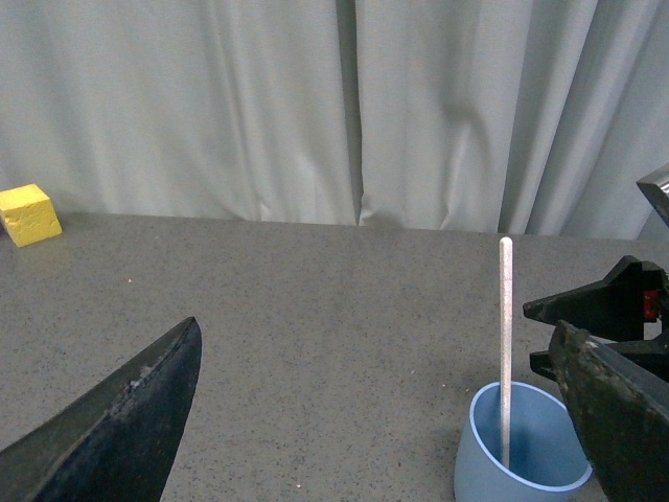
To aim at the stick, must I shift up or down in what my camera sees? down
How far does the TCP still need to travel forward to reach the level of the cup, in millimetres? approx. 128 mm
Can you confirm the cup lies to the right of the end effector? yes
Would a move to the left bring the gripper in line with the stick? no
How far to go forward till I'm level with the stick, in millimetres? approx. 135 mm
